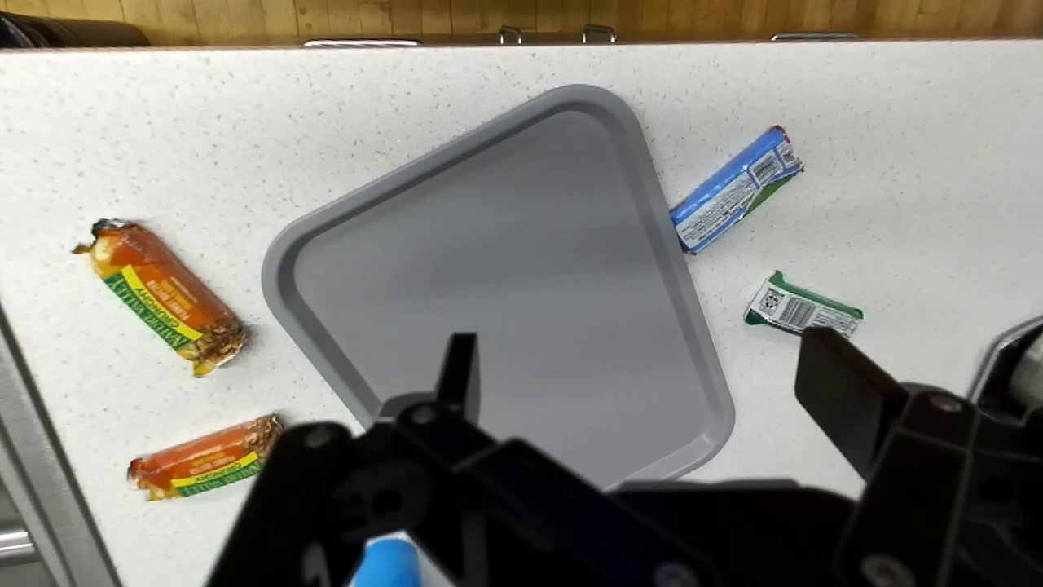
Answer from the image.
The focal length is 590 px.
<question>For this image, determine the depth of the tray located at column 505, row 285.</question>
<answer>about 490 millimeters</answer>
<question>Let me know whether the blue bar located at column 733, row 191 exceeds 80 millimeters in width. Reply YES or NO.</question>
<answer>NO</answer>
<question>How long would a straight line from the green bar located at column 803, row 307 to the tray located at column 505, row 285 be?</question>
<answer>about 284 millimeters</answer>
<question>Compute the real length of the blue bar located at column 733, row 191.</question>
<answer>about 116 millimeters</answer>
